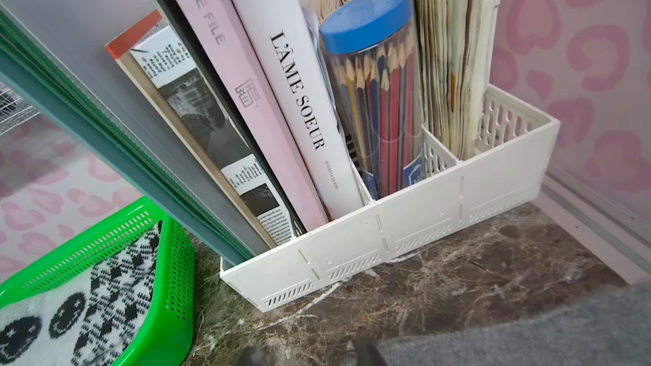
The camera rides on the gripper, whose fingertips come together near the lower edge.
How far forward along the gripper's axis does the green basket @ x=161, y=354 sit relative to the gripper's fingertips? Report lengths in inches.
4.8
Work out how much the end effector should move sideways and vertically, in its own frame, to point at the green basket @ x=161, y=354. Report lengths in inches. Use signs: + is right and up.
(-6.1, -6.4)
